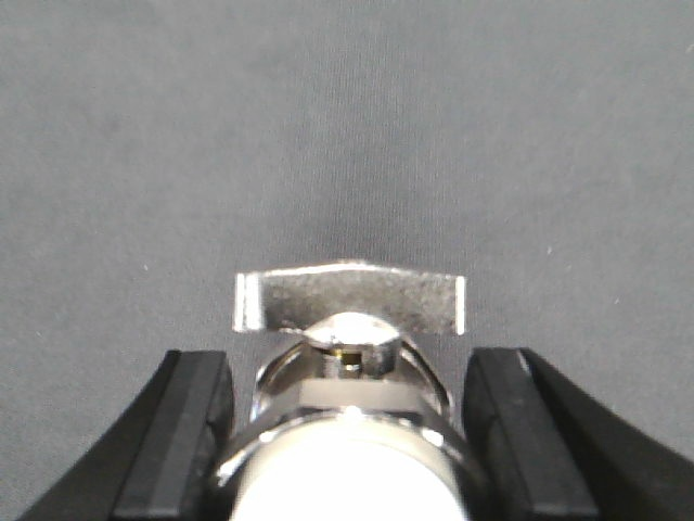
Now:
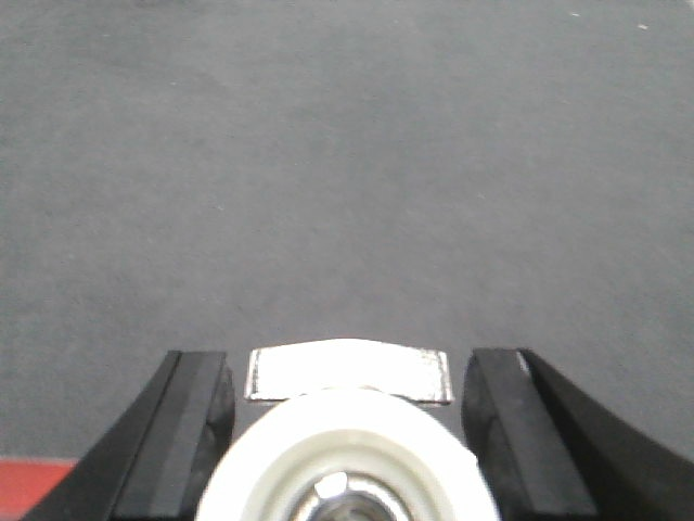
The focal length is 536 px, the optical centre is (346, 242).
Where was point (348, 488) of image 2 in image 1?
out of view
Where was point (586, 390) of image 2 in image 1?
hidden
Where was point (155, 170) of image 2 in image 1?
[57, 80]
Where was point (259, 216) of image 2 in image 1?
[205, 161]
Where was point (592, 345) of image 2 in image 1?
[642, 372]
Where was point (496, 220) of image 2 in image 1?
[531, 170]
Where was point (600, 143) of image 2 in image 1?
[687, 36]
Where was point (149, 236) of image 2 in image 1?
[53, 193]
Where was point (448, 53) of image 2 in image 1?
out of view
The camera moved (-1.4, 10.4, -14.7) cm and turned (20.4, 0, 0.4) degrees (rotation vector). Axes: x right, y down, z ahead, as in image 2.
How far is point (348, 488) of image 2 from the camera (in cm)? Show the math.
Same point in image 1: out of view, so can't triangulate
Depth by eye ≈ 9.7 cm
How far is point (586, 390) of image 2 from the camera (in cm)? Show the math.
Same point in image 1: hidden, so can't triangulate
Depth by eye ≈ 39.5 cm
